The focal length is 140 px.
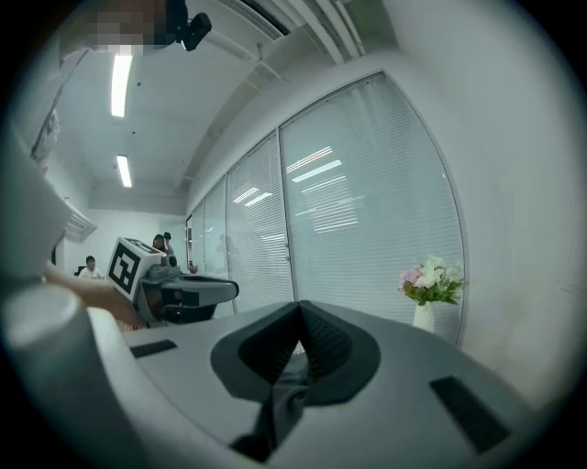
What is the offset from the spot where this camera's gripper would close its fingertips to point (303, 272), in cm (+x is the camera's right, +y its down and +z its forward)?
(6.2, 24.0, 90.5)

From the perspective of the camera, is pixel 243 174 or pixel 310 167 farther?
pixel 243 174

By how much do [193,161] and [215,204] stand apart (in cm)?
167.4

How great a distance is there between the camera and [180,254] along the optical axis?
2.98 m

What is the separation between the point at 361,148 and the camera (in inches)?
29.85

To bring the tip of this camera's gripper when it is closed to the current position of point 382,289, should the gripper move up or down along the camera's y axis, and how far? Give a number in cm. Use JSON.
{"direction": "down", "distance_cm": 27.0}

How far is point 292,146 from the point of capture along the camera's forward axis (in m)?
1.10

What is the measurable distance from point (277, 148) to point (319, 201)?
719mm

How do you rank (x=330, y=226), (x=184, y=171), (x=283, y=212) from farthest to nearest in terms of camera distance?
(x=184, y=171), (x=283, y=212), (x=330, y=226)

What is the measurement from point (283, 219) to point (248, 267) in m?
0.70

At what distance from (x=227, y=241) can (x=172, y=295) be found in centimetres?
173.3

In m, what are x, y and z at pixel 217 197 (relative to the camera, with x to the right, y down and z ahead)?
(-1.197, -0.554, 1.931)

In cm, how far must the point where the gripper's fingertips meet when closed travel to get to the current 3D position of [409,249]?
78.4

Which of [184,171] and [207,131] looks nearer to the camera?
[207,131]

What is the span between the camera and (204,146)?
2.23m

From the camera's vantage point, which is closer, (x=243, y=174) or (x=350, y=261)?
(x=350, y=261)

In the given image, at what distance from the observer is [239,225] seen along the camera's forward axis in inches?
59.57

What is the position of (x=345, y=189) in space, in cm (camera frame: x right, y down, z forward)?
(31.5, -28.2, 83.3)

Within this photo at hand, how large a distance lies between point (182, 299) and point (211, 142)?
3.19m

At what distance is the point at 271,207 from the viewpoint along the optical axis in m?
1.20

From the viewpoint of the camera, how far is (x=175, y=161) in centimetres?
228.5

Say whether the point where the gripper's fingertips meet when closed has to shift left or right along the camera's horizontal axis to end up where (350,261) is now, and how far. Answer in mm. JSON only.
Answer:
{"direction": "right", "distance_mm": 343}

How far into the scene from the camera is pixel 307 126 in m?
1.01

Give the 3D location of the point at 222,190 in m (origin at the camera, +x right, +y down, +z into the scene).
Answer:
(-1.074, -0.636, 1.843)

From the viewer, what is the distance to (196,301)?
147 millimetres

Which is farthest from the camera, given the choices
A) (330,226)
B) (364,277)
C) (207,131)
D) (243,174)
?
(207,131)

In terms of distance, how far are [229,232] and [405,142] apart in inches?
74.48
